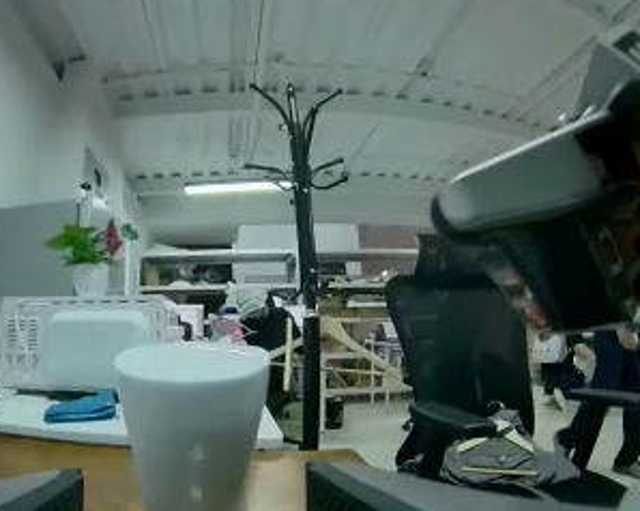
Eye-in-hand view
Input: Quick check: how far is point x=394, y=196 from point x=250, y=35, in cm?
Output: 297.3
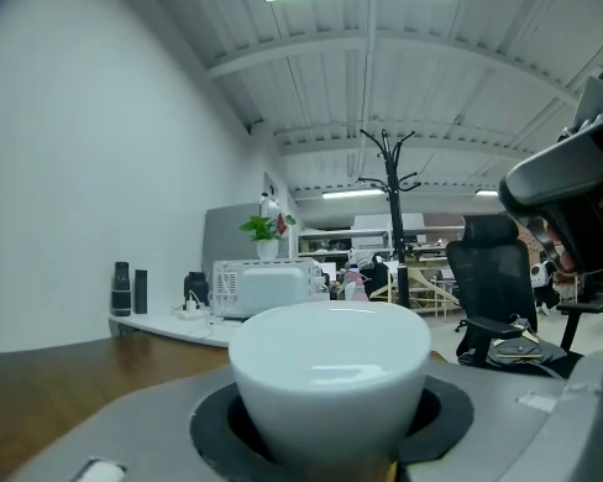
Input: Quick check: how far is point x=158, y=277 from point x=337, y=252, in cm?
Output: 294.4
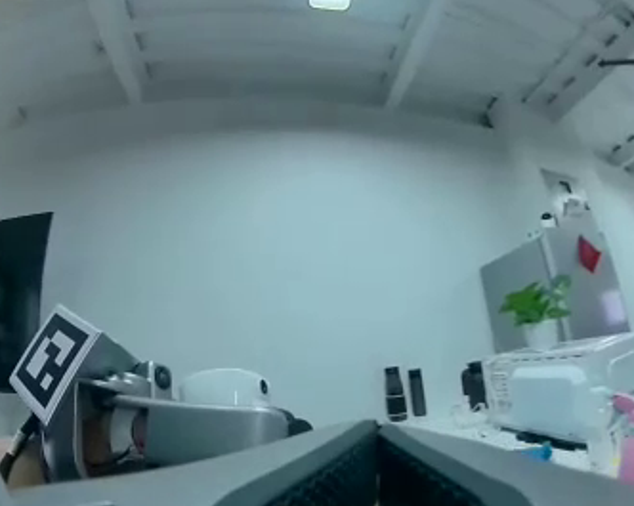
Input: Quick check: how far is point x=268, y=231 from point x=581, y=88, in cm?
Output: 248.9
